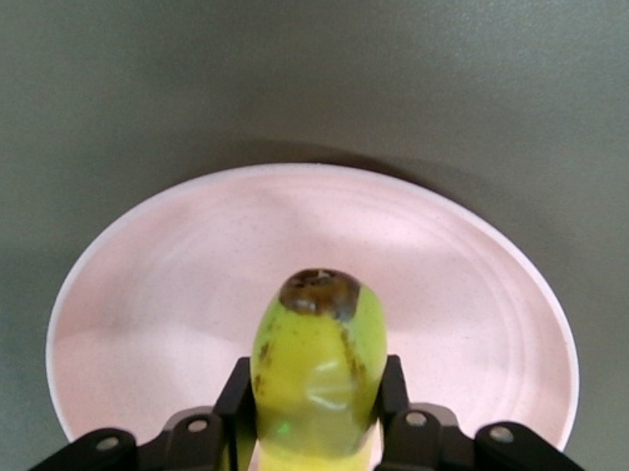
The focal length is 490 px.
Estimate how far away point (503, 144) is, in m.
0.16
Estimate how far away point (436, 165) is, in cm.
16.7
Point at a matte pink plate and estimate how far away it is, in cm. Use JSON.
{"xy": [473, 278], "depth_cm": 17.2}
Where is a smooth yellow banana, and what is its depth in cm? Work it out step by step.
Position in the image: (317, 373)
Endpoints: (252, 385), (379, 385)
Apparent span = 379 - 252 = 127 px
Real span ≈ 3.4 cm
Depth = focal length * real span / apparent span = 490 * 3.4 / 127 = 13.1 cm
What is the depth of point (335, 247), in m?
0.17
